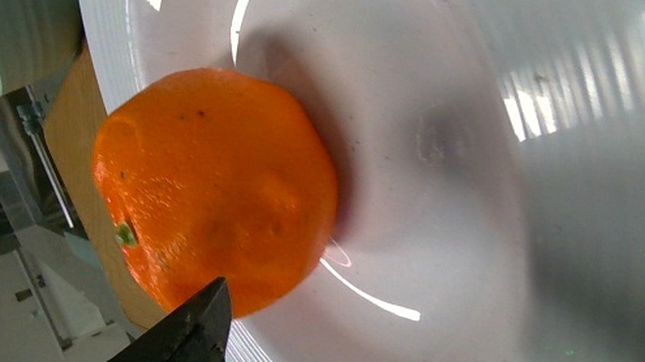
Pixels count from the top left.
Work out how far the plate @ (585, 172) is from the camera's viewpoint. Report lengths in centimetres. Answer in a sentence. The distance from the camera to the plate @ (585, 172) is 7.4 cm.
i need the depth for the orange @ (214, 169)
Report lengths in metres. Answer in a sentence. Relative to the camera, the orange @ (214, 169) sits at a depth of 0.130 m.
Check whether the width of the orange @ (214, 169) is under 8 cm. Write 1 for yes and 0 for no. 1
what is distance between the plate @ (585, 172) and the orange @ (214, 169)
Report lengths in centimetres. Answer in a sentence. In the real scene, the plate @ (585, 172) and the orange @ (214, 169) are separated by 9.2 cm, point to point.
